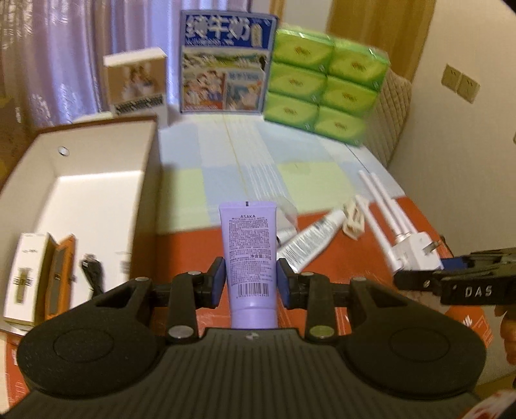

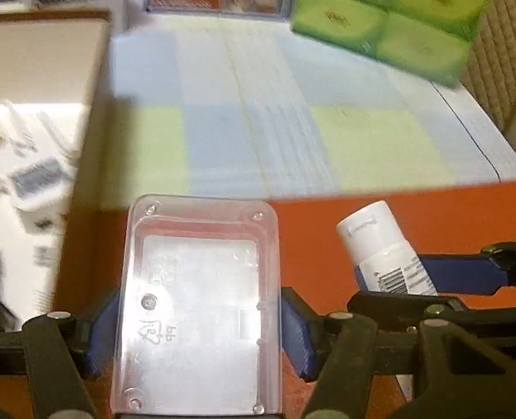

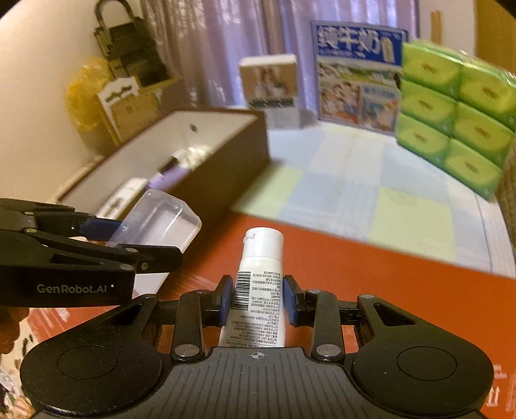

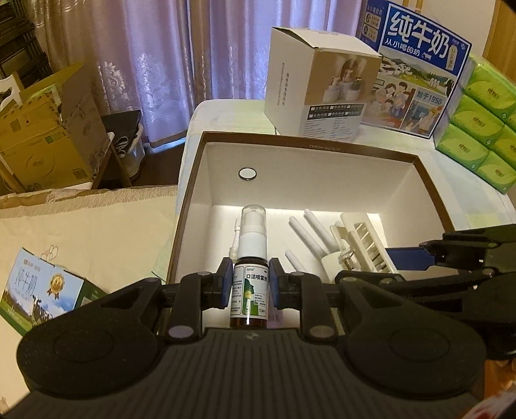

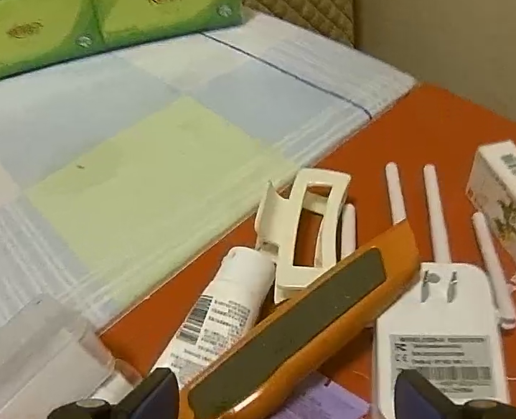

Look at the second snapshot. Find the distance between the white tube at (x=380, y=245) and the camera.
0.199 m.

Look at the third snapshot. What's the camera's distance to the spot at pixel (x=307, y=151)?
0.504 m.

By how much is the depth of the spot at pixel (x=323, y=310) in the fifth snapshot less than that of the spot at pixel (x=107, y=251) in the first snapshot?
0.072 m.

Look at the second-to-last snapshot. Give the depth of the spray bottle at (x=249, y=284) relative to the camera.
0.133 m.

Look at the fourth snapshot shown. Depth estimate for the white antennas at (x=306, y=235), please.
0.290 m.

